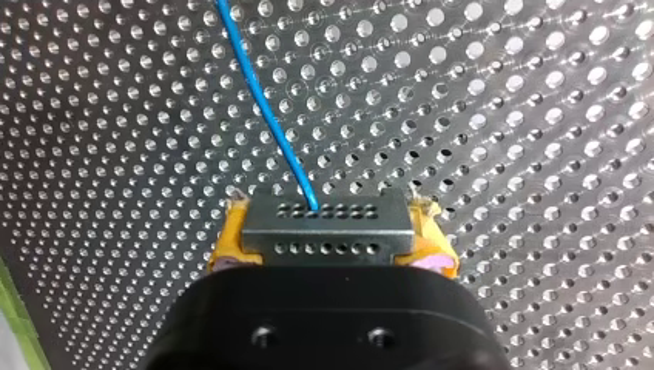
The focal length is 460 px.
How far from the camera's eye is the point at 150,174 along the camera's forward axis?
371 millimetres

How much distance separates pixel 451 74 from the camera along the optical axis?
0.265 metres

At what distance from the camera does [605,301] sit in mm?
293

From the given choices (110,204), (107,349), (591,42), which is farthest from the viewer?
(107,349)

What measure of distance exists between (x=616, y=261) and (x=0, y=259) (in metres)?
0.555

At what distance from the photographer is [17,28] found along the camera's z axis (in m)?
0.352

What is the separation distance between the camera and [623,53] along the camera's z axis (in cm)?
23.6

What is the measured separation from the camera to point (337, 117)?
0.981 feet

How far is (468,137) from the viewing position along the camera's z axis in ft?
0.910

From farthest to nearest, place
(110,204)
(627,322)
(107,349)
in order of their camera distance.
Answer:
(107,349) > (110,204) > (627,322)

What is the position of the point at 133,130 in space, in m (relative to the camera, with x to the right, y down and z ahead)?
(-0.150, -0.052, 0.357)

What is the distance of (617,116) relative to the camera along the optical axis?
0.811 feet

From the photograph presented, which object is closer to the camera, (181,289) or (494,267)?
(494,267)

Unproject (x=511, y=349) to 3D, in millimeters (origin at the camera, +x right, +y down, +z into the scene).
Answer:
(130, 108, 331)

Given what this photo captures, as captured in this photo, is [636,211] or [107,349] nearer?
[636,211]

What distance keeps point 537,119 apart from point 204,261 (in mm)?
277

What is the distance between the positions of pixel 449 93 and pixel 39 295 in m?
0.469

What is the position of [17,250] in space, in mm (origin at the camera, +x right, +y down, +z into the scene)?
(-315, 53, 472)

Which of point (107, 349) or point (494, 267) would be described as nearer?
point (494, 267)

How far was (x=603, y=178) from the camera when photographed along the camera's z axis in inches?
10.35

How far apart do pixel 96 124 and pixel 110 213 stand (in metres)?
0.081

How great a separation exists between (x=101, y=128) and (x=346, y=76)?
0.681ft

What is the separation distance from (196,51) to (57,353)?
41.7cm
